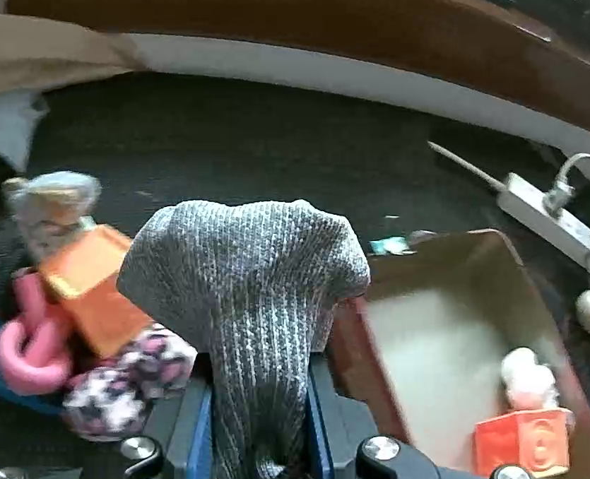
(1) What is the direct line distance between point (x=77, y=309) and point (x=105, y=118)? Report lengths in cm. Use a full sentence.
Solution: The direct distance between point (x=77, y=309) and point (x=105, y=118) works out to 23.9 cm.
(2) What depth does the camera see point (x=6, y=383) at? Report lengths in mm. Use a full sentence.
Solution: Point (x=6, y=383) lies at roughly 196 mm from the camera.
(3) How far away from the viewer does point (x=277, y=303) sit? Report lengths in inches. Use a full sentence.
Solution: The distance from the camera to point (x=277, y=303) is 4.1 in.
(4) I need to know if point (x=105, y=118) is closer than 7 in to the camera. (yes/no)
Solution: no
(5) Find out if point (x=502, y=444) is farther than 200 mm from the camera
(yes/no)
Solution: yes
